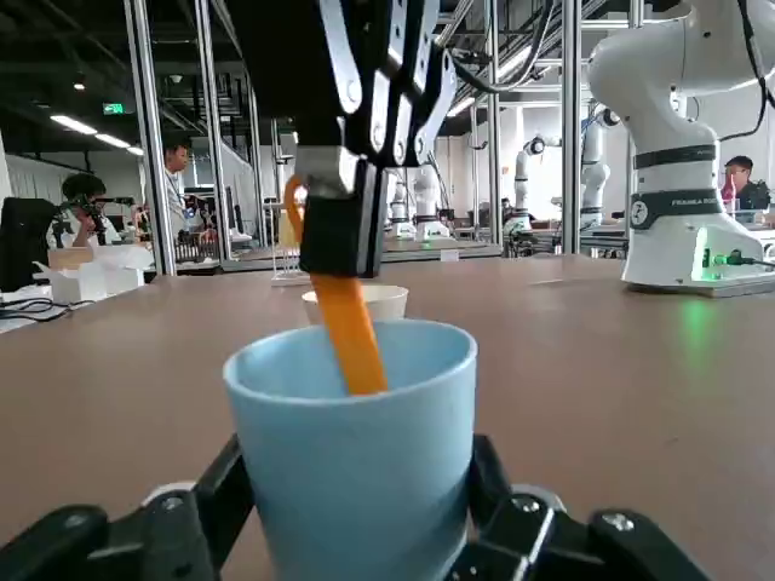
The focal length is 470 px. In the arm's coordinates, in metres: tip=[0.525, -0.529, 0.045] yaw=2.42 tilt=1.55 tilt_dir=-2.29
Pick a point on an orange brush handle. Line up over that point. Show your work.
Orange brush handle: pixel (349, 328)
Going straight down, the gripper lands at: (364, 449)
Error right in the picture ≈ -0.002 m
Error up in the picture ≈ -0.004 m
Picture right, in the arm's axes = (cos(yaw), sin(yaw)) = (cos(2.42), sin(2.42)) = (-0.751, 0.661)
Picture up, in the arm's axes = (-sin(yaw), cos(yaw)) = (-0.661, -0.751)
Move = error right × picture right + error up × picture up = -0.002 × (-0.751, 0.661) + (-0.004) × (-0.661, -0.751) = (0.004, 0.002) m
New position = tip + move = (0.525, -0.529) + (0.004, 0.002) = (0.529, -0.527) m
Length of the move = √(0.004² + 0.002²) = 0.004 m
Lined up already (within 0.02 m)? 0.004 < 0.02, so yes
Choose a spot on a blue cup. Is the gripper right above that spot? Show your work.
Blue cup: pixel (359, 455)
Going straight down, the gripper lands at: (364, 449)
Error right in the picture ≈ 0.004 m
Error up in the picture ≈ -0.053 m
Picture right, in the arm's axes = (cos(yaw), sin(yaw)) = (cos(2.42), sin(2.42)) = (-0.751, 0.661)
Picture up, in the arm's axes = (-sin(yaw), cos(yaw)) = (-0.661, -0.751)
Move = error right × picture right + error up × picture up = 0.004 × (-0.751, 0.661) + (-0.053) × (-0.661, -0.751) = (0.032, 0.042) m
New position = tip + move = (0.525, -0.529) + (0.032, 0.042) = (0.557, -0.487) m
Length of the move = √(0.032² + 0.042²) = 0.053 m
Lined up (within 0.02 m)? 0.053 ≥ 0.02, so no
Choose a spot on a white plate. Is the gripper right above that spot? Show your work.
White plate: pixel (380, 301)
Going straight down, the gripper lands at: (364, 449)
Error right in the picture ≈ -0.006 m, ignoring height (the point only appears right of the landing spot because of the viewpoint)
Error up in the picture ≈ 0.333 m
Picture right, in the arm's axes = (cos(yaw), sin(yaw)) = (cos(2.42), sin(2.42)) = (-0.751, 0.661)
Picture up, in the arm's axes = (-sin(yaw), cos(yaw)) = (-0.661, -0.751)
Move = error right × picture right + error up × picture up = -0.006 × (-0.751, 0.661) + 0.333 × (-0.661, -0.751) = (-0.216, -0.254) m
New position = tip + move = (0.525, -0.529) + (-0.216, -0.254) = (0.309, -0.783) m
Length of the move = √((-0.216)² + (-0.254)²) = 0.333 m
Lined up (within 0.02 m)? 0.333 ≥ 0.02, so no
